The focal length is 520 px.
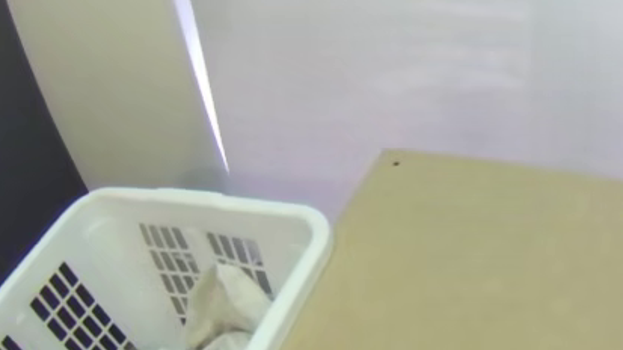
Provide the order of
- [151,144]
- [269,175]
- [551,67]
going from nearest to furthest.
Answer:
[551,67] → [269,175] → [151,144]

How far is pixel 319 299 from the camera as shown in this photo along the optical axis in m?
0.43

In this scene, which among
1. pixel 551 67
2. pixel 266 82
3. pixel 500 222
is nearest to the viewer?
pixel 500 222

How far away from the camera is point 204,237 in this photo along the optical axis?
0.60 meters

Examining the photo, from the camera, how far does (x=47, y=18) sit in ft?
3.25

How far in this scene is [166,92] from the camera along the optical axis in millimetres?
931

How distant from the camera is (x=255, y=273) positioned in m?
0.58

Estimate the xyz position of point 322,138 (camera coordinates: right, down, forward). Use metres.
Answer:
(0.015, -0.056, 0.795)

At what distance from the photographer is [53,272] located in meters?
0.62

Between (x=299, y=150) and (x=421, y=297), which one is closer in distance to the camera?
(x=421, y=297)

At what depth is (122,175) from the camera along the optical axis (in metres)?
1.18

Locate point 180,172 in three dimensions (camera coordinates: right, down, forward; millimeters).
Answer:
(-270, -12, 1050)

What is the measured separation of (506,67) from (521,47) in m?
0.03

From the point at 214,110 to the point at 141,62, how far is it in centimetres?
18.9

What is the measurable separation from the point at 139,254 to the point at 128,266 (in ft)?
0.09

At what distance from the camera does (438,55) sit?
62.4 centimetres

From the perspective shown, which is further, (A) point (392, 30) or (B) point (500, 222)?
(A) point (392, 30)

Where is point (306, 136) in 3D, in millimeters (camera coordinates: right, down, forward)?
(-8, -60, 810)

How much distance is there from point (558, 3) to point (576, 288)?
324 millimetres

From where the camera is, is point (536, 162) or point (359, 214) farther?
point (536, 162)

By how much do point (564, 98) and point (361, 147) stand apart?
1.000ft

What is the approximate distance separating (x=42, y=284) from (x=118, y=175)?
60.9 cm

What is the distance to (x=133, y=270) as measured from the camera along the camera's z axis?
689 millimetres
